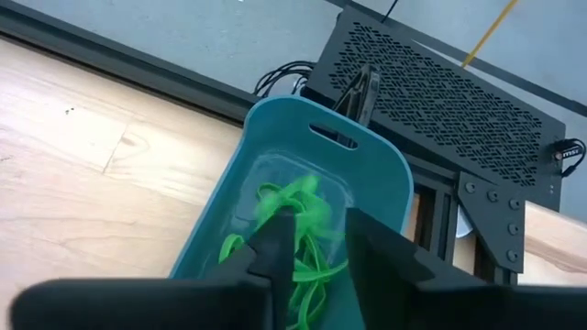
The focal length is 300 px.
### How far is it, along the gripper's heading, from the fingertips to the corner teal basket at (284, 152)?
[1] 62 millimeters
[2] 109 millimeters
2

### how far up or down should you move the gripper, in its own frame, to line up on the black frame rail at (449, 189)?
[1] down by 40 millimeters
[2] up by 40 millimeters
1

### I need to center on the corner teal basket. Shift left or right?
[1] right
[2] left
2

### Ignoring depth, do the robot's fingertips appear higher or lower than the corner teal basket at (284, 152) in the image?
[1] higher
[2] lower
2

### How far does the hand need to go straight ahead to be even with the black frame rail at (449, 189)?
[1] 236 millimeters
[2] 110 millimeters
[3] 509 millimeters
2

